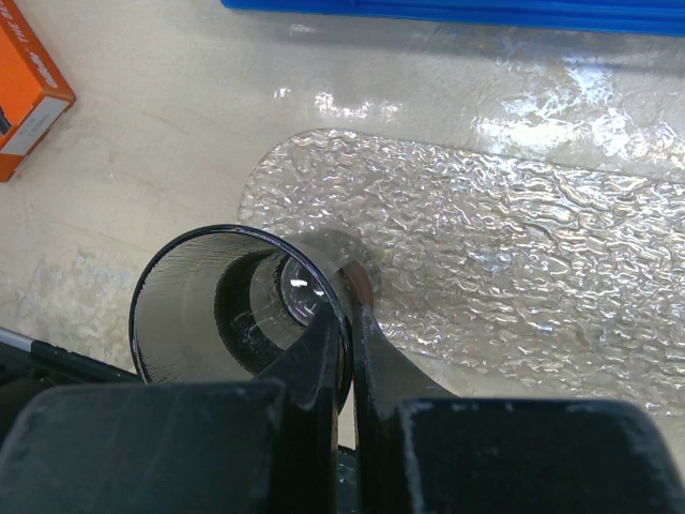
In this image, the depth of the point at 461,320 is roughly 24cm.
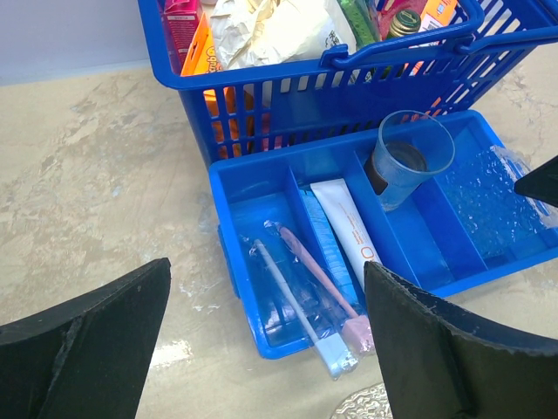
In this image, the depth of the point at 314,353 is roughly 36cm.
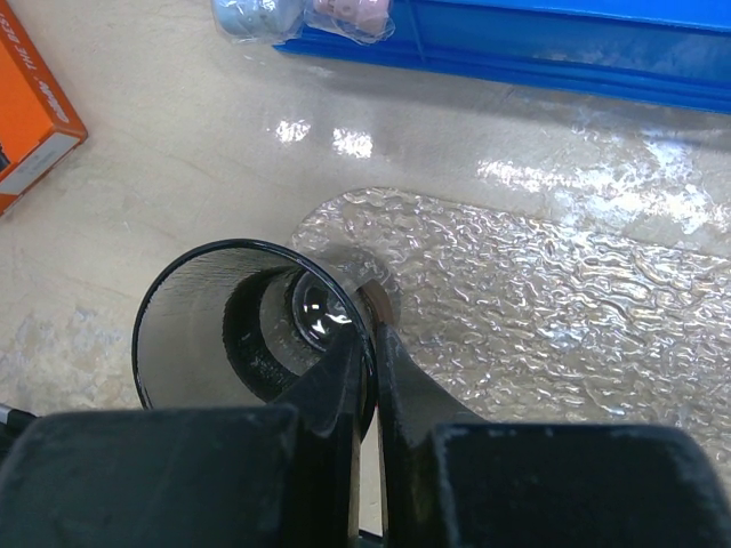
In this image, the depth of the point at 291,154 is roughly 25cm.
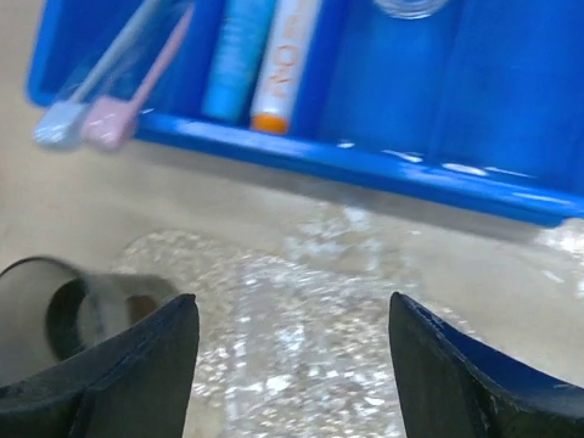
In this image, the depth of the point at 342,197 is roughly 33cm.
